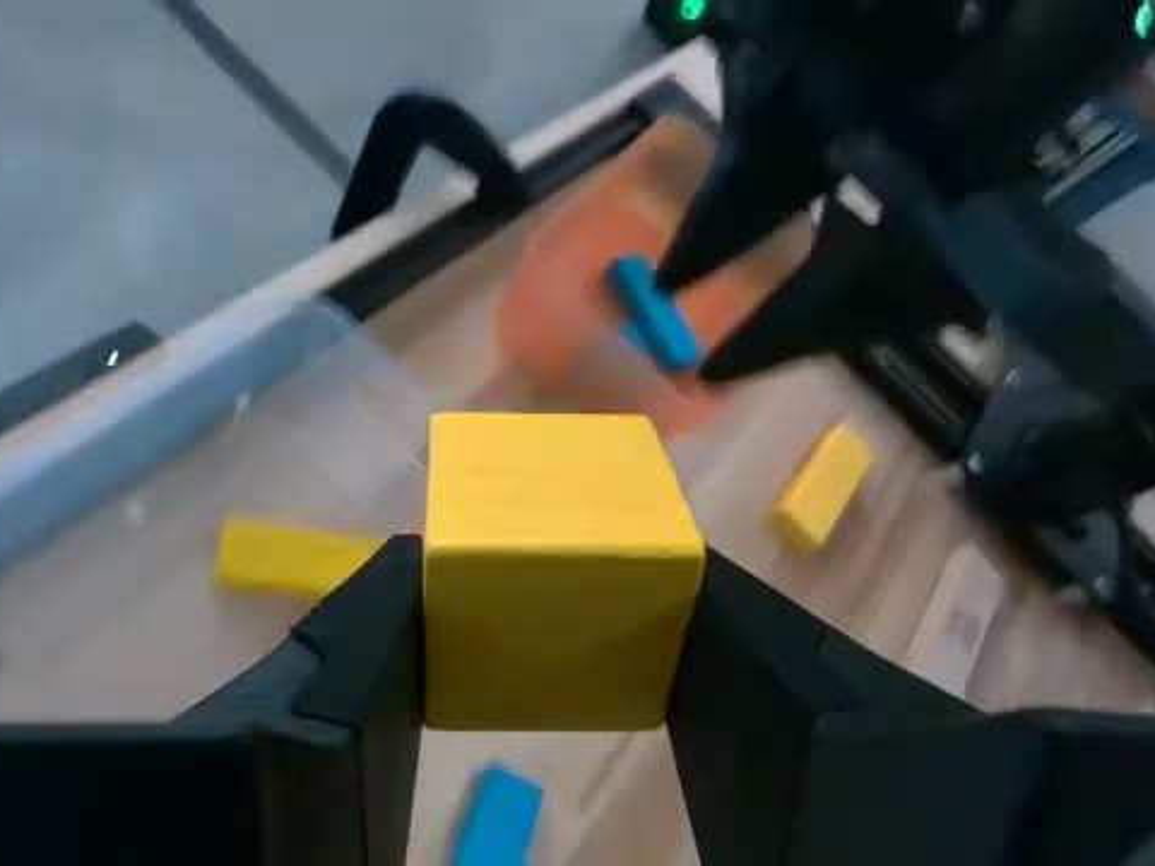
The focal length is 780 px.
How much is the width of the yellow cube? (in cm) Number only.
Answer: 3.0
